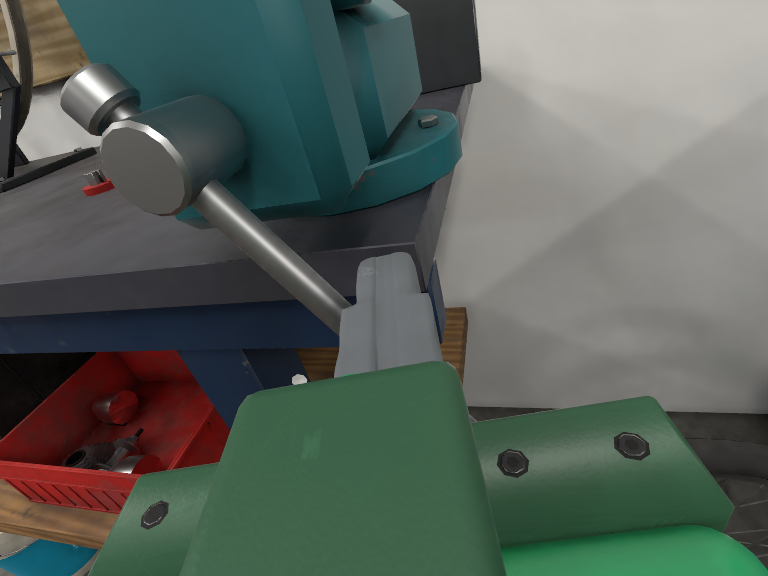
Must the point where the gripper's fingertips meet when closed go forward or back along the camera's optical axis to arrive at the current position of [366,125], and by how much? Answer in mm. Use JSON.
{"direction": "forward", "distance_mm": 68}

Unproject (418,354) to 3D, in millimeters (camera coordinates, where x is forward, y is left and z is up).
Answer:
(102, -9, -17)

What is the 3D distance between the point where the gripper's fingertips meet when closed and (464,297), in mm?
834

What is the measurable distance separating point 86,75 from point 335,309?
10.1 cm

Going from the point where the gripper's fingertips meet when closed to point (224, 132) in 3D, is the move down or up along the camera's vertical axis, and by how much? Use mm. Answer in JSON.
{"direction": "up", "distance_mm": 51}

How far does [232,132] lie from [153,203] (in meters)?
0.036

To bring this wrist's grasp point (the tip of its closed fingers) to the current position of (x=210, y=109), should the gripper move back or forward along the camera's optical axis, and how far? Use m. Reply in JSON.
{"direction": "back", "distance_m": 0.020}

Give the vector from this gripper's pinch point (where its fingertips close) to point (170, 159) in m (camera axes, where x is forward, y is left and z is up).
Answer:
(-0.039, 0.065, 0.036)

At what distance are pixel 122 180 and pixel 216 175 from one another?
0.089ft

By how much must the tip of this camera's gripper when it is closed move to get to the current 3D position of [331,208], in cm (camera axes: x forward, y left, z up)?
(1.0, 2.4, 3.2)

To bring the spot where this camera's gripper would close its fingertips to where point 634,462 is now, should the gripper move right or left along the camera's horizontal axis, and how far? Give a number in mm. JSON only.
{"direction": "right", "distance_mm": 34}

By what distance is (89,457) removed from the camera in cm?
79.2

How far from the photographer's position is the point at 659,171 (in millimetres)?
723

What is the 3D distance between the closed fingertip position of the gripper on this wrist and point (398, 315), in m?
0.042

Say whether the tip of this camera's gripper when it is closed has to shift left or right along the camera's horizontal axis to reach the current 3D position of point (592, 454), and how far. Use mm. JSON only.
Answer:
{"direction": "right", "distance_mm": 29}

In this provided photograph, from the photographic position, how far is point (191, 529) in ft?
0.219

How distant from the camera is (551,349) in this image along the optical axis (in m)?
1.004

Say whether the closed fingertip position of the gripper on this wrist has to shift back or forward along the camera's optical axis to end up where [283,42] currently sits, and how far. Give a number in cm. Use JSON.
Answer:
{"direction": "back", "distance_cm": 2.6}

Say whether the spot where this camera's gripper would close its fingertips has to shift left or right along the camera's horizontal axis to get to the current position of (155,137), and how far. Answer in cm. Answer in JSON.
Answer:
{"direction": "left", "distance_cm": 6.8}

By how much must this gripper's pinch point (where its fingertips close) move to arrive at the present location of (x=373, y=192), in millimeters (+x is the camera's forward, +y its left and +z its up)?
(83, 9, 55)
